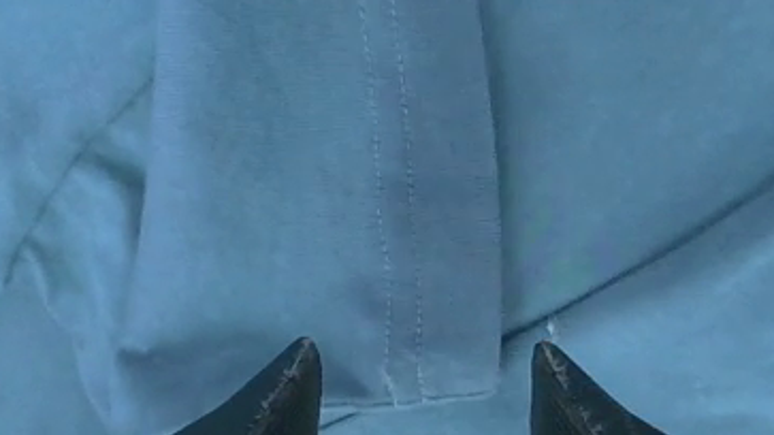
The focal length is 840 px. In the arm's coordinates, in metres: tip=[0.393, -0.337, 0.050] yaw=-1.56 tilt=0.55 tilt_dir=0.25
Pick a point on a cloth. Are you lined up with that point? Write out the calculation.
Cloth: pixel (163, 56)
Going straight down, the gripper lands at: (436, 324)
Offset right in the picture ≈ -0.052 m
Offset up in the picture ≈ 0.051 m
Picture right, in the arm's axes = (cos(yaw), sin(yaw)) = (cos(-1.56), sin(-1.56)) = (0.011, -1.000)
Picture up, in the arm's axes = (-sin(yaw), cos(yaw)) = (1.000, 0.011)
Move = offset right * picture right + offset up * picture up = -0.052 * (0.011, -1.000) + 0.051 * (1.000, 0.011) = (0.050, 0.053) m
New position = tip + move = (0.393, -0.337) + (0.050, 0.053) = (0.443, -0.284) m
Distance to move = sqrt(0.050^2 + 0.053^2) = 0.073 m
Lined up (within 0.02 m)? 0.073 >= 0.02, so no
